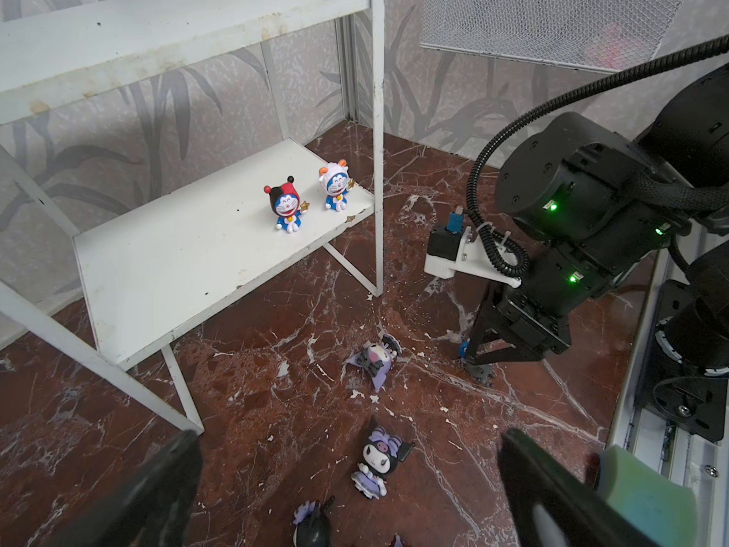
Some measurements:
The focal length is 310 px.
on the wrist cam picture how far up or down is the white-headed toy at 335,179 from where the fingers aim
(Unit: cm)
2.6 up

What left-right shift would put the TCP in line with the white-headed toy at 335,179 in cm?
1.1 to the left

Along the gripper's forward direction, how far do the fingertips have left to the white-headed toy at 335,179 in cm? Just the number.
25.7

